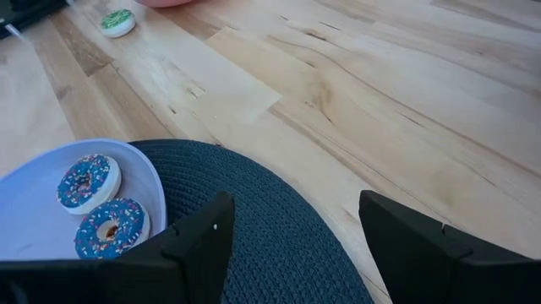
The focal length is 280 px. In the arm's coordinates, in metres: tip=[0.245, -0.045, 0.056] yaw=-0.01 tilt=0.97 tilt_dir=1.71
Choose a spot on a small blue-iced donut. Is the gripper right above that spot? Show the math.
Small blue-iced donut: at (113, 229)
Where the gripper would land: (312, 246)
Error right in the picture ≈ -0.129 m
Error up in the picture ≈ 0.014 m
Picture right, in the arm's axes = (cos(yaw), sin(yaw)) = (cos(-0.01), sin(-0.01)) = (1.000, -0.010)
Picture up, in the arm's axes = (-sin(yaw), cos(yaw)) = (0.010, 1.000)
Move = error right * picture right + error up * picture up = -0.129 * (1.000, -0.010) + 0.014 * (0.010, 1.000) = (-0.129, 0.015) m
New position = tip + move = (0.245, -0.045) + (-0.129, 0.015) = (0.116, -0.030) m
Length of the move = sqrt((-0.129)^2 + 0.015^2) = 0.130 m
Lined up (within 0.02 m)? 0.130 >= 0.02, so no
